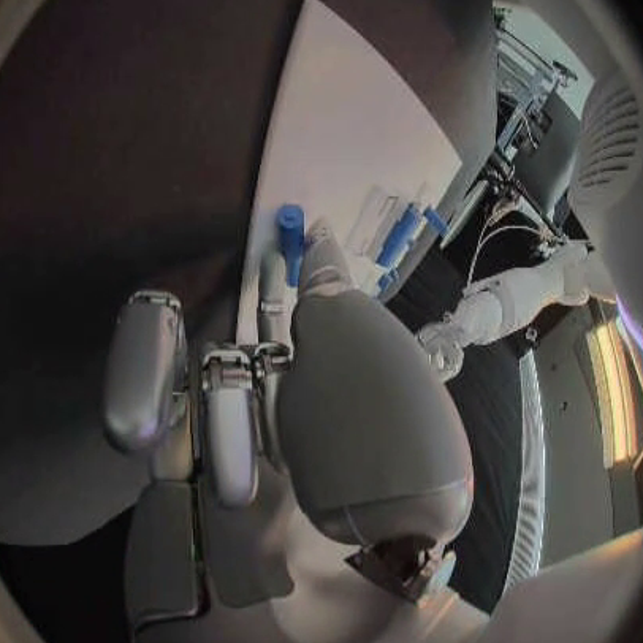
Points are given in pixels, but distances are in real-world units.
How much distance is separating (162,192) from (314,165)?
0.075m

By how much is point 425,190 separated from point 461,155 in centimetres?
13.5

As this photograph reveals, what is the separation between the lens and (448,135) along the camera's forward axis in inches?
7.54

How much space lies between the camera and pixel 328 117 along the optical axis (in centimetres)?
8.6

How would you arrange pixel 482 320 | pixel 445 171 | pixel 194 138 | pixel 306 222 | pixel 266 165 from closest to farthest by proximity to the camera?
pixel 194 138, pixel 266 165, pixel 306 222, pixel 445 171, pixel 482 320

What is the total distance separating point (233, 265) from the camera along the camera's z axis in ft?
0.364

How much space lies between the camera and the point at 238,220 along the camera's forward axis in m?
0.094

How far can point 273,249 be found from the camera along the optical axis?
0.123 metres

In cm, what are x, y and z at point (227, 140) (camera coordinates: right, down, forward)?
(-3.4, -5.4, 6.3)

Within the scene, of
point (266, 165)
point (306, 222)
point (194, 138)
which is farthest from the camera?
point (306, 222)

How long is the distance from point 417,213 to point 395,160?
57 mm

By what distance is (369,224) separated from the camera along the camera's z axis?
17.7 centimetres

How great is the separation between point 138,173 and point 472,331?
1.657ft

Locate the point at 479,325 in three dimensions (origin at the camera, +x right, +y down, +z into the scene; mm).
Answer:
(326, 6, 375)

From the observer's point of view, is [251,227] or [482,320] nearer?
[251,227]

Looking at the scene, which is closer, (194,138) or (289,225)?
(194,138)

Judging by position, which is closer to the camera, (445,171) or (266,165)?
(266,165)

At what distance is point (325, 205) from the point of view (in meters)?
0.131

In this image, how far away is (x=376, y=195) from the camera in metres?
0.165

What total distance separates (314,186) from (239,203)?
45 millimetres

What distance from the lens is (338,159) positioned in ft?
0.362

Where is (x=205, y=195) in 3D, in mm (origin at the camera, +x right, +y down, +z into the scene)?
(-46, -41, 72)

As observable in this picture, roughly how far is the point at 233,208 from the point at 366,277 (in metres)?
0.247
